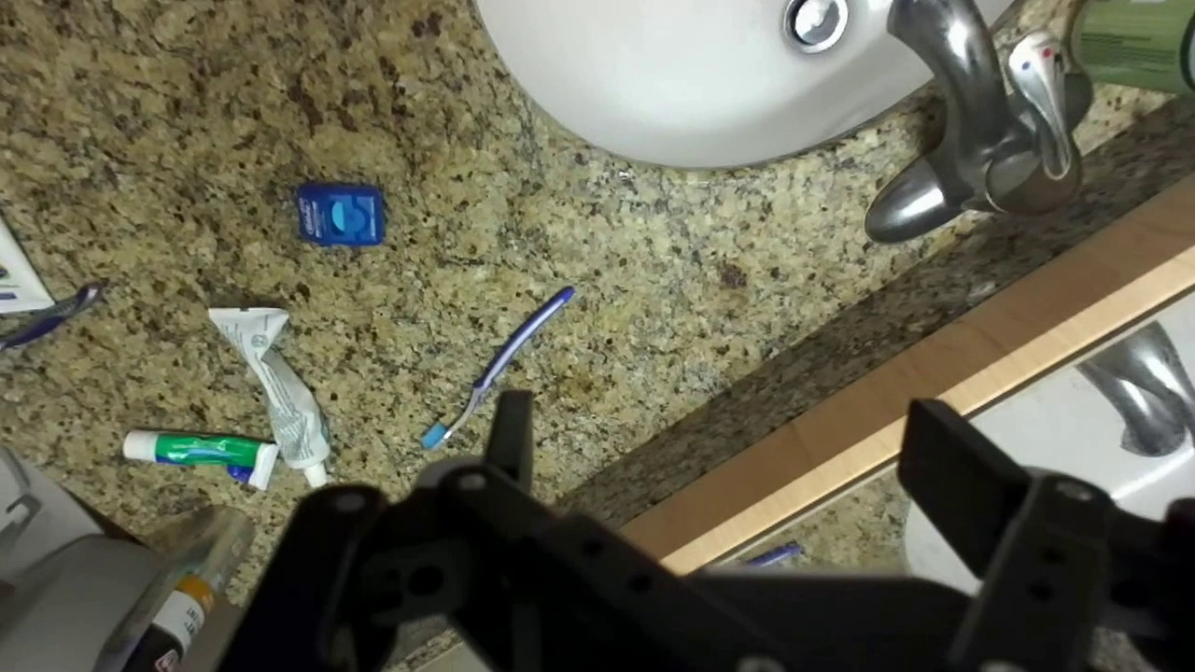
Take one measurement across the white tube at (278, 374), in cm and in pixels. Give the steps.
Actual size ≈ 13.8 cm
Opposite edges: (245, 309), (323, 460)
Apparent size = √((323 − 245)² + (460 − 309)²) = 170 px
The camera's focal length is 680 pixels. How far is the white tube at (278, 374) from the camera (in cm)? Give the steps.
Depth = focal length × actual size / apparent size = 680 × 13.8 / 170 = 55.2 cm
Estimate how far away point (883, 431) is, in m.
0.406
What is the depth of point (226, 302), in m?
0.515
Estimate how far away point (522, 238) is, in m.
0.499
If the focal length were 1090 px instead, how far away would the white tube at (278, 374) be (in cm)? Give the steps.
Depth = focal length × actual size / apparent size = 1090 × 13.8 / 170 = 88.5 cm
